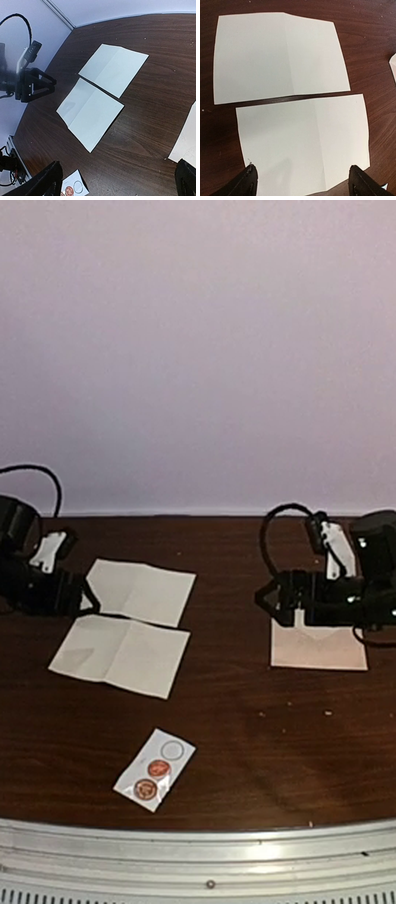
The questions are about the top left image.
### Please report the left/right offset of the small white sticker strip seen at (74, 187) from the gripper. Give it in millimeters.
107 to the left

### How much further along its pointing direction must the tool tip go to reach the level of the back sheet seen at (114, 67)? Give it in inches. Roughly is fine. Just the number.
13

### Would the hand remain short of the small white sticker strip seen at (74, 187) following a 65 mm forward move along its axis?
yes

